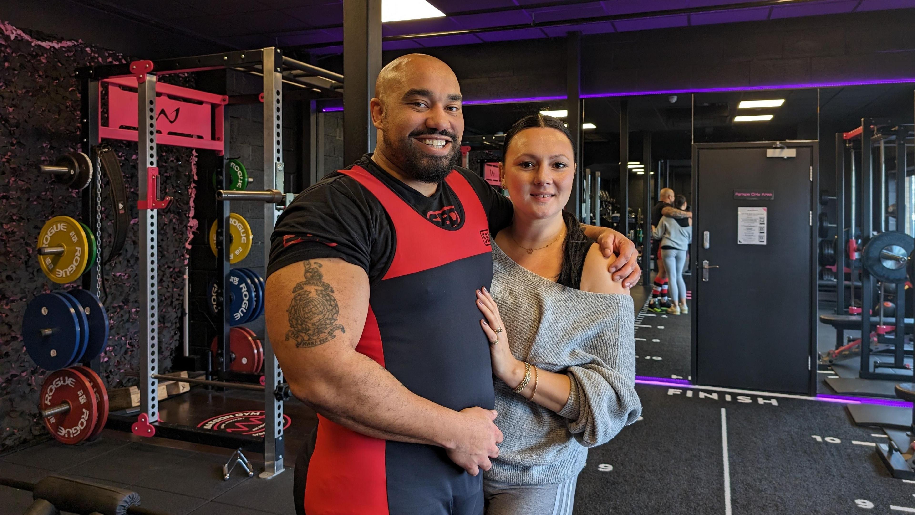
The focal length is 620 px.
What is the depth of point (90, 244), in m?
3.467
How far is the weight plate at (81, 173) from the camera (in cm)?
361.3
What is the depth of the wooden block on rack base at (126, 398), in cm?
432.8
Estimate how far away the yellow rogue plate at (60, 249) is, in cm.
348.0
